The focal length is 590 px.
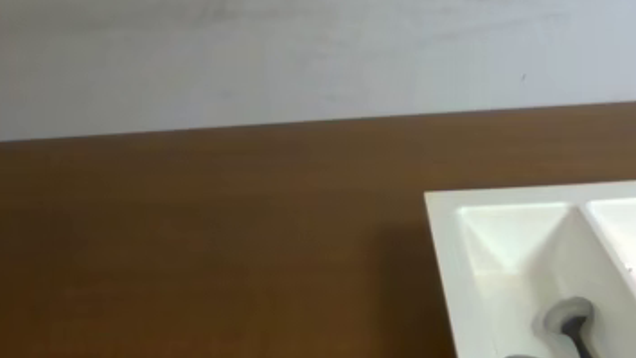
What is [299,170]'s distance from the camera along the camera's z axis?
20.93 inches

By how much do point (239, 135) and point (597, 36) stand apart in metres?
0.367

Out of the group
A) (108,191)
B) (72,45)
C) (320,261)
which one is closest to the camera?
(320,261)

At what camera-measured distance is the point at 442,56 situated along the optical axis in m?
0.586

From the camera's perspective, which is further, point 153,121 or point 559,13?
point 153,121

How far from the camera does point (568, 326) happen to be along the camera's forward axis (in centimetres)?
31.9

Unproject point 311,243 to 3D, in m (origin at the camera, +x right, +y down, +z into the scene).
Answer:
(-0.004, 0.047, 0.427)

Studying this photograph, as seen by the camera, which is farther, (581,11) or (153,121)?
(153,121)

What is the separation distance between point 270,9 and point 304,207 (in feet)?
0.719

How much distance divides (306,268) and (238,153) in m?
0.202

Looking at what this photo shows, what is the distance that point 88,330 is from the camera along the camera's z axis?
1.209 feet

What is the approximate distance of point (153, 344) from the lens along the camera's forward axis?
0.351 meters

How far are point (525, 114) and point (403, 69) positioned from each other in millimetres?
130

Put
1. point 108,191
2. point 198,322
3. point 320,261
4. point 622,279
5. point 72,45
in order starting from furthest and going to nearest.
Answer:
point 72,45 > point 108,191 > point 320,261 > point 198,322 > point 622,279

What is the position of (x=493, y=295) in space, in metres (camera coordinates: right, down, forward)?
(0.108, 0.072, 0.356)

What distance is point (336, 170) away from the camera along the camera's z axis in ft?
1.722

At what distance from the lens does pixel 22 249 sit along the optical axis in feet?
1.509

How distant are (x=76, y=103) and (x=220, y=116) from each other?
15.7 centimetres

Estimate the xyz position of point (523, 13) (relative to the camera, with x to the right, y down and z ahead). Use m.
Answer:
(0.197, -0.158, 0.562)

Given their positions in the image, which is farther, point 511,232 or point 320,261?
point 320,261

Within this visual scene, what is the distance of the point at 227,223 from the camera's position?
1.519 feet

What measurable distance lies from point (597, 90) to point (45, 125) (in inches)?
23.18

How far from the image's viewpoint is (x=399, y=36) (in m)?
0.581
